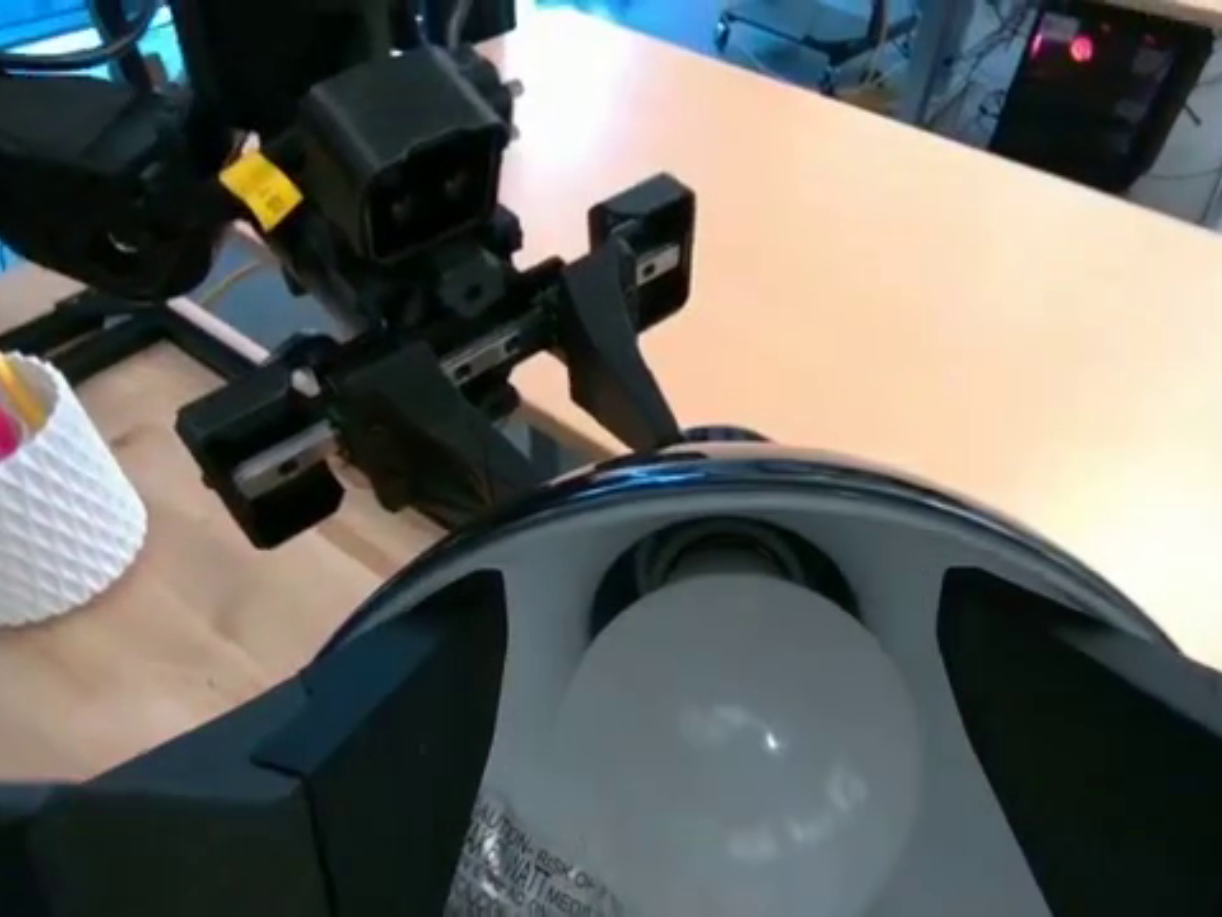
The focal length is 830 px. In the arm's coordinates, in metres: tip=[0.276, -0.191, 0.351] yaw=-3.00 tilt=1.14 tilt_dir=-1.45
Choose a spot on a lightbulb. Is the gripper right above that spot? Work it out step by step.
Lightbulb: pixel (739, 727)
Spot straight below the gripper: (730, 600)
Error right in the image: about 0.005 m
Error up in the image: about -0.003 m
Image right, in the arm's axes = (cos(yaw), sin(yaw)) = (cos(-3.00), sin(-3.00)) = (-0.990, -0.141)
Image up, in the arm's axes = (-sin(yaw), cos(yaw)) = (0.141, -0.990)
Move = error right * image right + error up * image up = 0.005 * (-0.990, -0.141) + (-0.003) * (0.141, -0.990) = (-0.005, 0.002) m
New position = tip + move = (0.276, -0.191) + (-0.005, 0.002) = (0.271, -0.189) m
Distance to move = sqrt((-0.005)^2 + 0.002^2) = 0.005 m
Lined up (within 0.02 m)? 0.005 < 0.02, so yes
